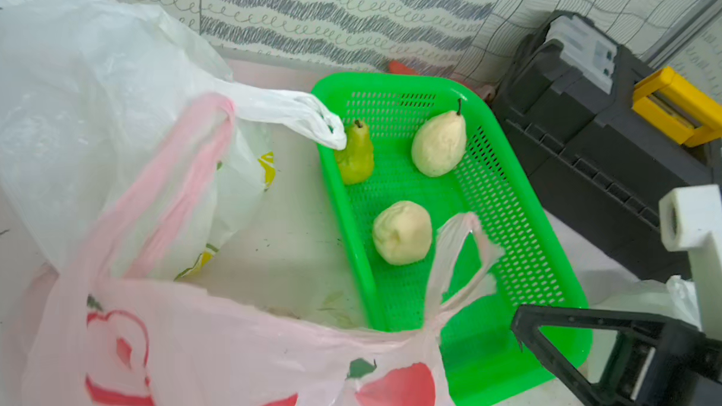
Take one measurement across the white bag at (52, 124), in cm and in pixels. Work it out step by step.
True size ≈ 15.2 cm
Edge pixels: (9, 199), (123, 3)
Size in the image = √((123 - 9)² + (199 - 3)²) = 227 px
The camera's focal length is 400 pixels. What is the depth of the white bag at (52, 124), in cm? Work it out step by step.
Depth = focal length · true size / size in the image = 400 · 15.2 / 227 = 26.8 cm
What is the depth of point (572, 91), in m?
0.512
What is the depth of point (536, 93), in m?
0.528
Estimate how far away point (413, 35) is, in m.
0.623
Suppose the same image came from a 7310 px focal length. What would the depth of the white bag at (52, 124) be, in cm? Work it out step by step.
Depth = focal length · true size / size in the image = 7310 · 15.2 / 227 = 489.5 cm
